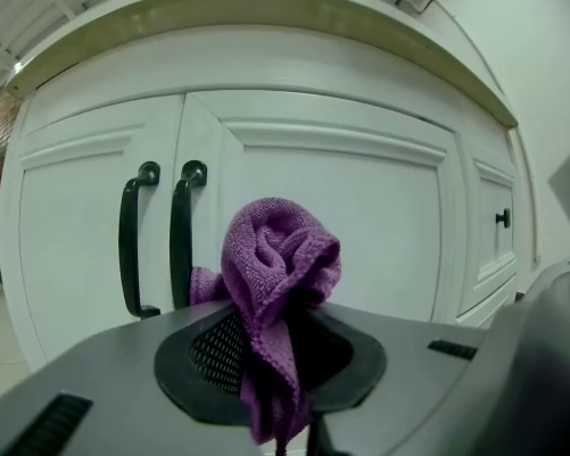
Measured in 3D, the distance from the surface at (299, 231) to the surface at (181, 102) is 0.132 m.
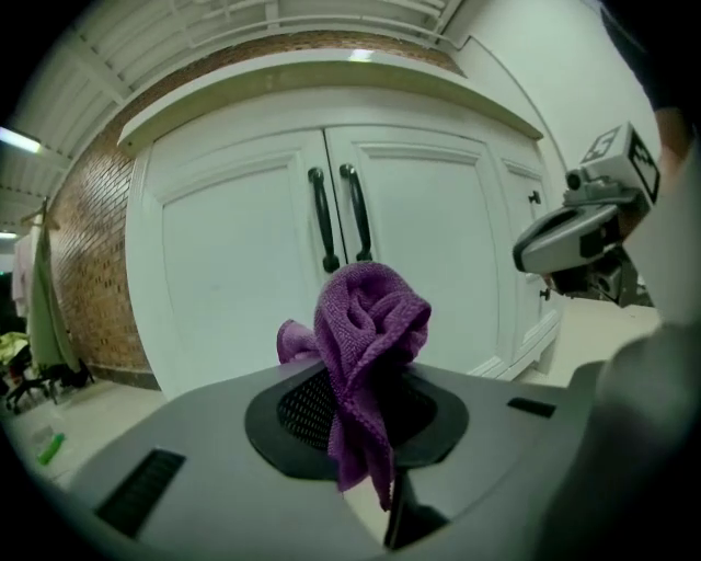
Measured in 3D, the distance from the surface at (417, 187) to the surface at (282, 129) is 0.194 m.
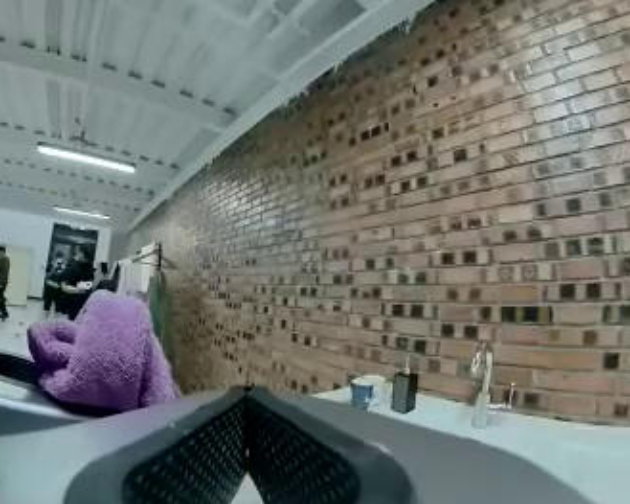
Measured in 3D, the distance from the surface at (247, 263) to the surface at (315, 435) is 1.875 m.
